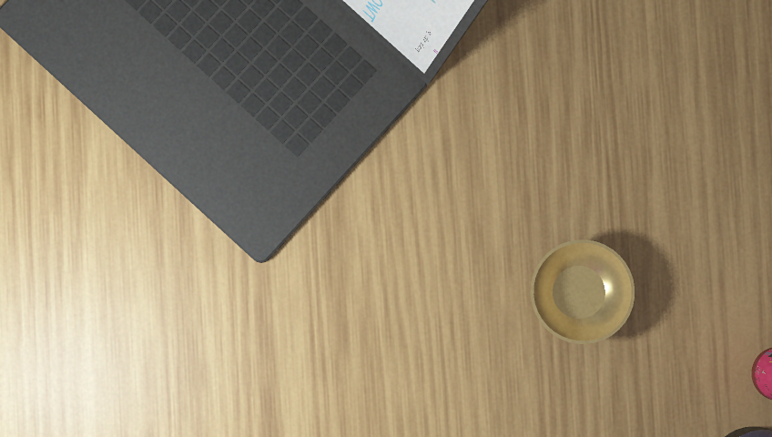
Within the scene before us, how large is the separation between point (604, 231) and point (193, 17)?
44.2 cm

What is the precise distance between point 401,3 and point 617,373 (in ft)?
1.319

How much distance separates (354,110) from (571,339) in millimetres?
296

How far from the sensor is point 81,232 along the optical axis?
137.5 centimetres

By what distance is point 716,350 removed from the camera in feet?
4.473

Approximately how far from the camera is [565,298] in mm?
1364

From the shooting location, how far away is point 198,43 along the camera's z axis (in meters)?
1.374

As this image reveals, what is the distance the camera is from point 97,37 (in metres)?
1.375

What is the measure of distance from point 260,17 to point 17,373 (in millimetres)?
409

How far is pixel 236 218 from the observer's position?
1363 mm

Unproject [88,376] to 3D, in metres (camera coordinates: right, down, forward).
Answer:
(-0.281, 0.150, 1.366)

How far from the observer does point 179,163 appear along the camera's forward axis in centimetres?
136.7

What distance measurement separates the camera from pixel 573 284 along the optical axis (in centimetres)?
136.4

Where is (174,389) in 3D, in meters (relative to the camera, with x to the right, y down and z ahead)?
(-0.200, 0.161, 1.364)
